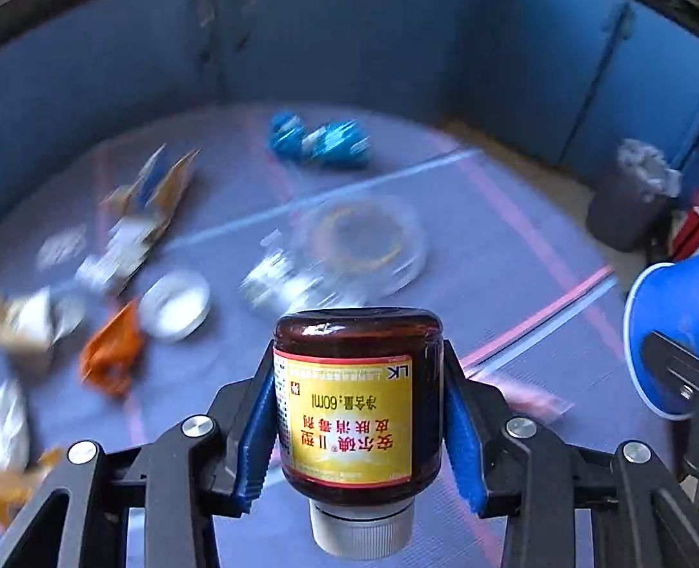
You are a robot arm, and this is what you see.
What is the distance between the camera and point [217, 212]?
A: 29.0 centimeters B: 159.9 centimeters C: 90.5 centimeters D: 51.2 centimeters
A
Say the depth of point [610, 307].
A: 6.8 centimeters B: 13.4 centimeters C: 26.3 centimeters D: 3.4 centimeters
C
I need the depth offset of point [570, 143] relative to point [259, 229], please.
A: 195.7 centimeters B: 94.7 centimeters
B
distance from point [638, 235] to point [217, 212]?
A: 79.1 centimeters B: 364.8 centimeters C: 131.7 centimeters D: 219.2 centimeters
C
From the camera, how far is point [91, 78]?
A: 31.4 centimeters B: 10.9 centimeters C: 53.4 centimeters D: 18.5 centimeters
A
